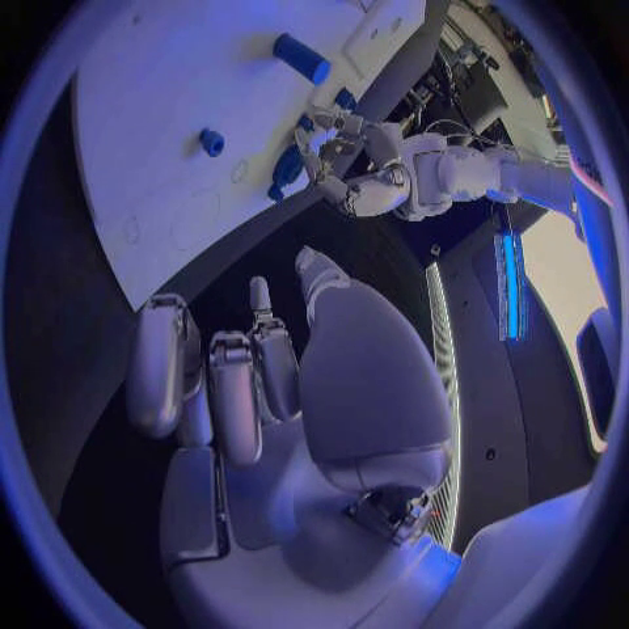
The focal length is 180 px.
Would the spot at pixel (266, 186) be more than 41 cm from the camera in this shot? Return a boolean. False
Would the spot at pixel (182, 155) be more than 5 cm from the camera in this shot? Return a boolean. True
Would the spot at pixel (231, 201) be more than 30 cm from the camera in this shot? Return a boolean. False
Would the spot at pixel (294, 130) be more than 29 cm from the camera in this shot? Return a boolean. False
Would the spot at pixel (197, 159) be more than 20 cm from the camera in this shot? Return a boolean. False
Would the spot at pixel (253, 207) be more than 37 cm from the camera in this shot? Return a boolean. False
